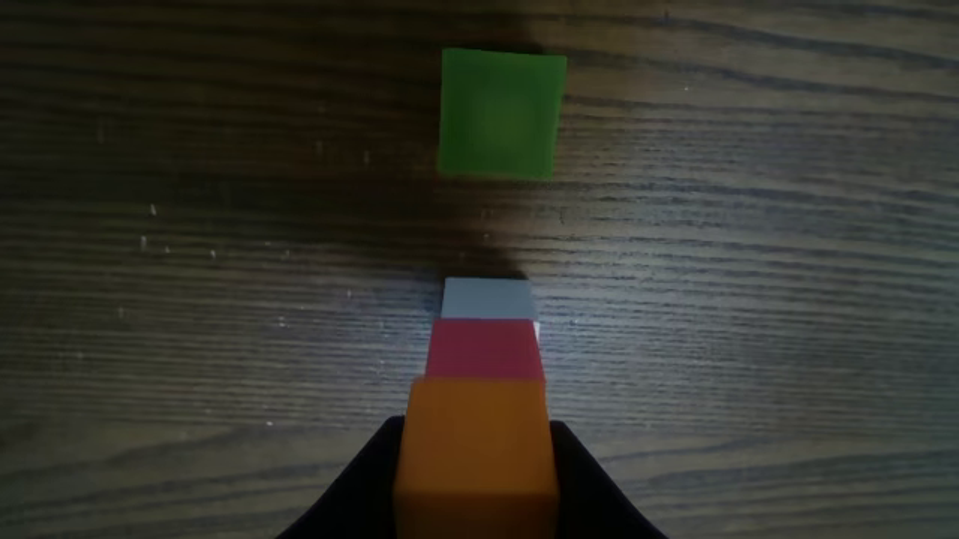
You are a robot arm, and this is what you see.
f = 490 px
Question: need distance the green cube at pixel x=502, y=111 to the grey cube at pixel x=490, y=297
No need to be exact.
Answer: around 5 cm

Question: What is the distance between the camera and the red cube at pixel x=483, y=352? No need to be exact.
Answer: around 11 cm

Question: From the camera's point of view, which is nearer: the orange cube at pixel x=475, y=452 or the green cube at pixel x=502, y=111?
Answer: the orange cube

Question: Is the breadth of the green cube at pixel x=502, y=111 smaller than 1 cm? (Y/N)
Answer: N

